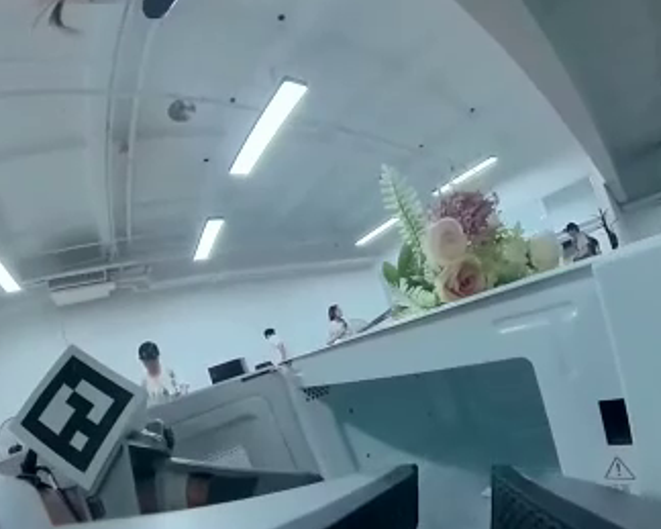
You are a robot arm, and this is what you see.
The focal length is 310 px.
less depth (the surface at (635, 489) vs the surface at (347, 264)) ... The surface at (635, 489)
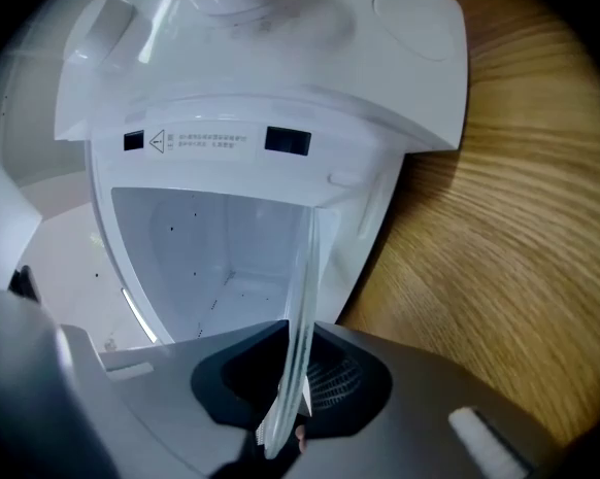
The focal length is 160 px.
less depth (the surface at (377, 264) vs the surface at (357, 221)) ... The surface at (357, 221)
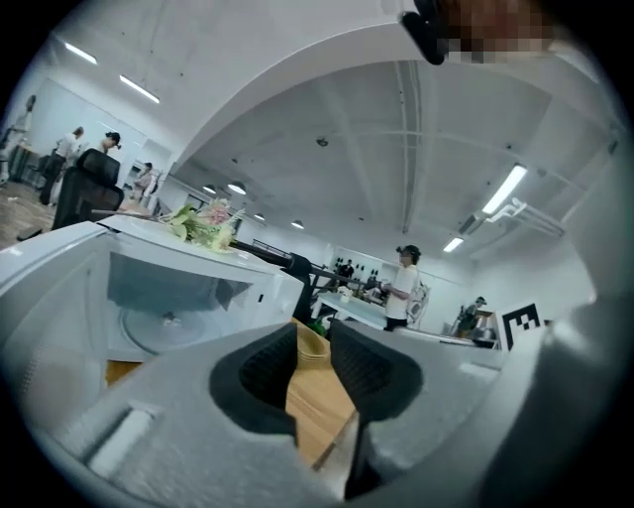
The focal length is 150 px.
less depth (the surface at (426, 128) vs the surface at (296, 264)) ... The surface at (296, 264)
